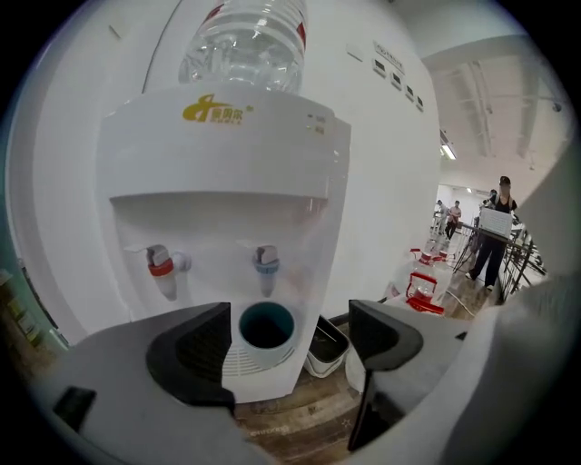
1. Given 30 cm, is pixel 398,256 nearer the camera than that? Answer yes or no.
No.
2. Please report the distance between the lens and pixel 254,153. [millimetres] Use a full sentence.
Pixel 254,153 is at a depth of 110 mm.
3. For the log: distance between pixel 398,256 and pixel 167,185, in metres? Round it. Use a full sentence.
The real-world distance between pixel 398,256 and pixel 167,185 is approximately 1.06 m.
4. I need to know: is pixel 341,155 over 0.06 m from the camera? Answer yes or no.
Yes.
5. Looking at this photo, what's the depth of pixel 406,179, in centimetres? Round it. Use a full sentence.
Relative to the camera, pixel 406,179 sits at a depth of 59 cm.
